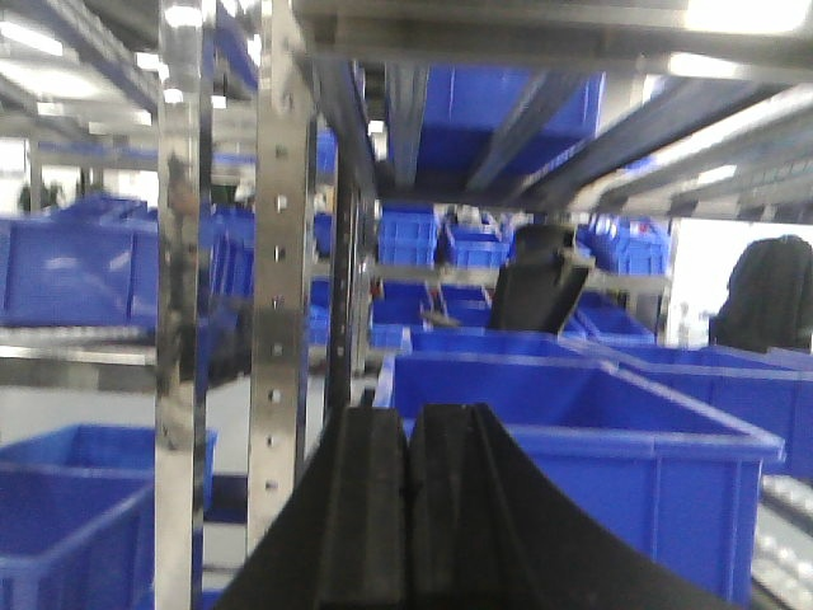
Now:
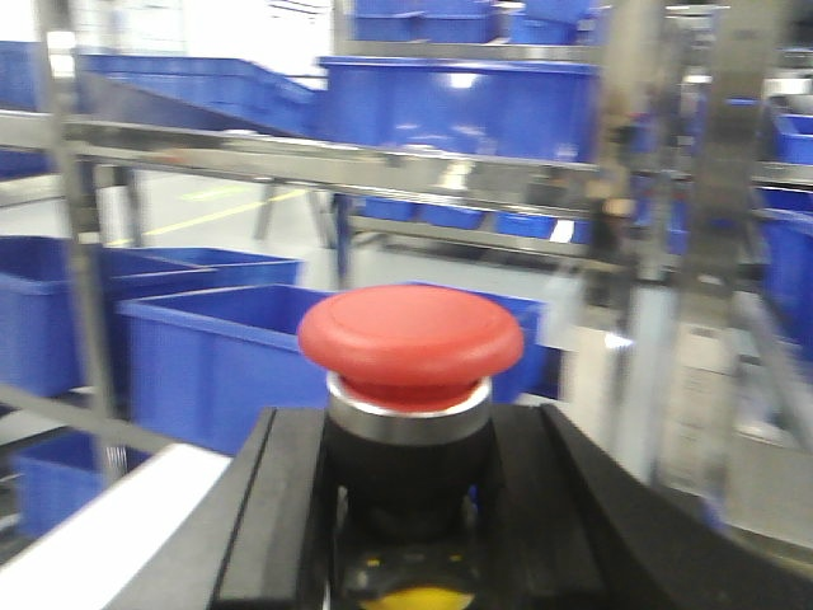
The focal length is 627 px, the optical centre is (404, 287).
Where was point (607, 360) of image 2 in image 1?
[186, 536]
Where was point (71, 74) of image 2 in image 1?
out of view
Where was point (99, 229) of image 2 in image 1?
out of view
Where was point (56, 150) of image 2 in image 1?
out of view
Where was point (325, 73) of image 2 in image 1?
out of view
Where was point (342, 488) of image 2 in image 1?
out of view
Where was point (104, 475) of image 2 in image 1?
out of view
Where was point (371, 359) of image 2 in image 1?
out of view
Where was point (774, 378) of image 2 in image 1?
hidden
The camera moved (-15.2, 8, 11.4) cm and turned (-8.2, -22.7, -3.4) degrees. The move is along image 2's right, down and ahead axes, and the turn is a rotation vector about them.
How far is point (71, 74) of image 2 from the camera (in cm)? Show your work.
Same point in image 1: out of view, so can't triangulate
Depth by eye ~ 78.2 cm
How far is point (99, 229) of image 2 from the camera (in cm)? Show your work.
Same point in image 1: out of view, so can't triangulate
Depth by eye ~ 83.8 cm
